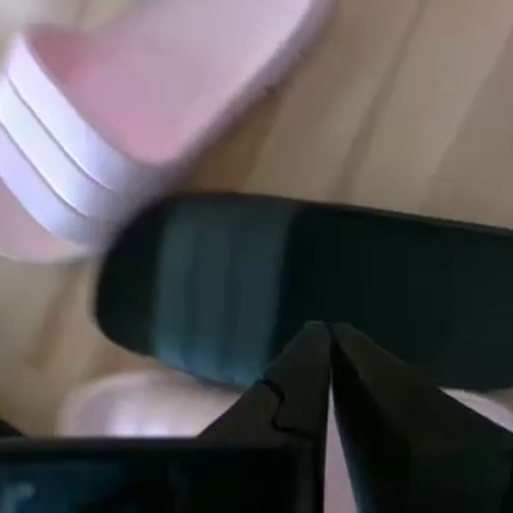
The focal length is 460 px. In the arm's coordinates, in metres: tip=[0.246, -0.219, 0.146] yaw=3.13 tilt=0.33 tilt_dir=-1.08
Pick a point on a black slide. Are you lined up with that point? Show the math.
Black slide: pixel (341, 291)
Spot straight below the gripper: (347, 286)
Gap right in the picture ≈ -0.003 m
Gap up in the picture ≈ -0.002 m
Picture right, in the arm's axes = (cos(yaw), sin(yaw)) = (cos(3.13), sin(3.13)) = (-1.000, 0.012)
Picture up, in the arm's axes = (-sin(yaw), cos(yaw)) = (-0.012, -1.000)
Move = gap right × picture right + gap up × picture up = -0.003 × (-1.000, 0.012) + (-0.002) × (-0.012, -1.000) = (0.003, 0.002) m
New position = tip + move = (0.246, -0.219) + (0.003, 0.002) = (0.249, -0.217) m
Distance to move = √(0.003² + 0.002²) = 0.004 m
Lined up (within 0.02 m)? 0.004 < 0.02, so yes
